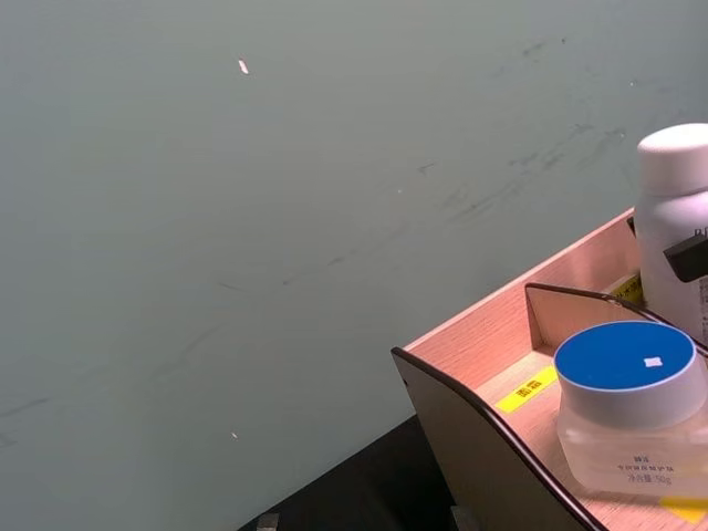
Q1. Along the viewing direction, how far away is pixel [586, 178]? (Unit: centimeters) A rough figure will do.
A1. 47 cm

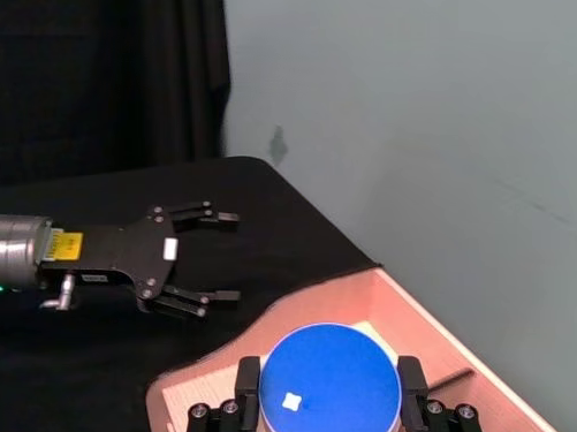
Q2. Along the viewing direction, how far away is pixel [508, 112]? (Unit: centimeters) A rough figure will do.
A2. 38 cm

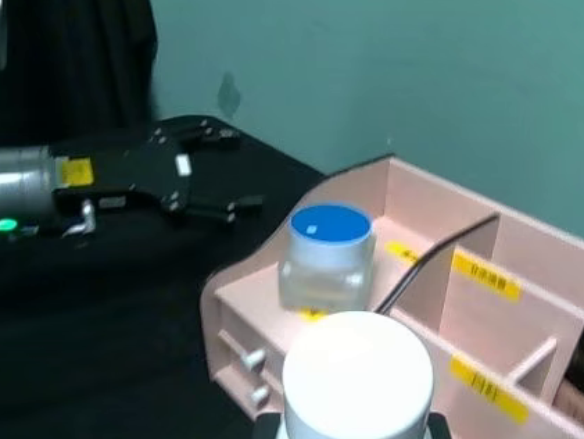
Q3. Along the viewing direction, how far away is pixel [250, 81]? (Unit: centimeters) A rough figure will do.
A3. 82 cm

